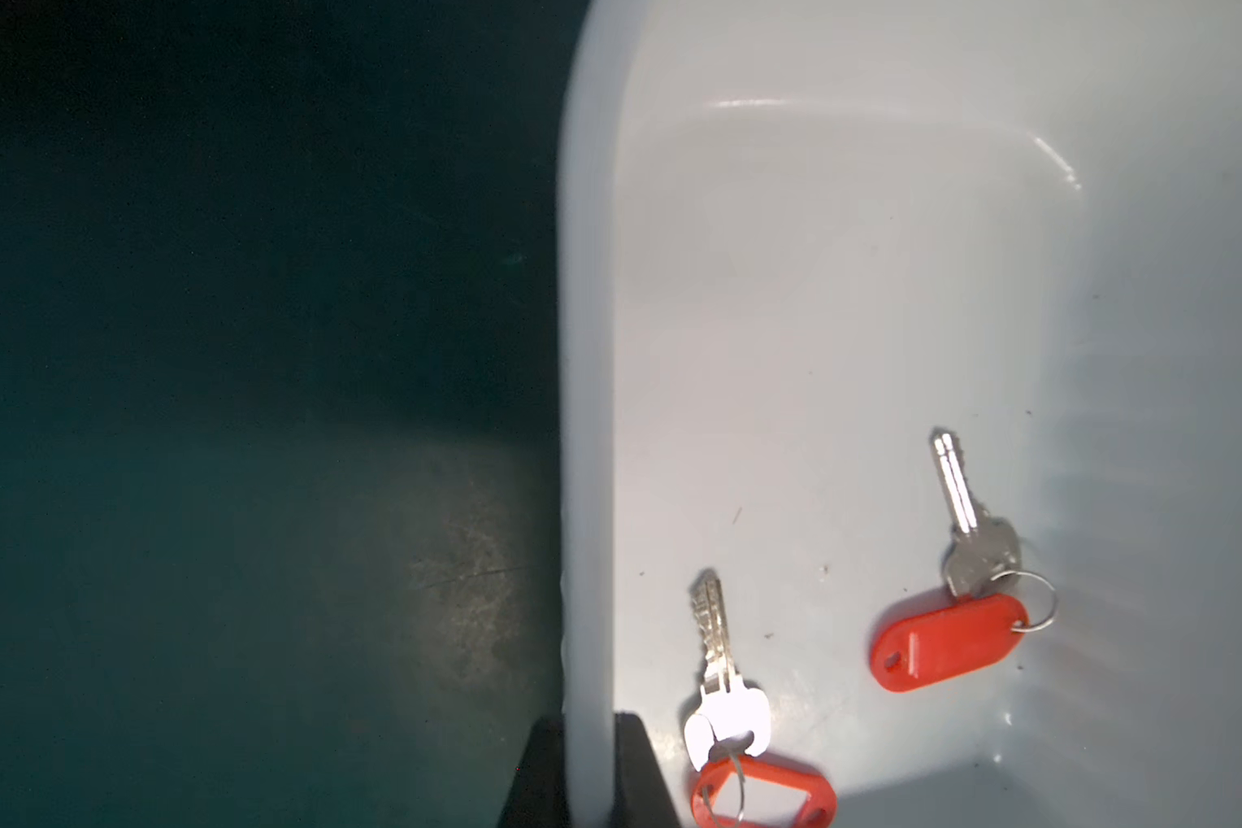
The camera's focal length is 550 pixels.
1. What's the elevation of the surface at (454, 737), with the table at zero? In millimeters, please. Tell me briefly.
It's 0mm up.
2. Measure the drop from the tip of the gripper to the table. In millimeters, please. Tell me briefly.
The tips are 55mm up.
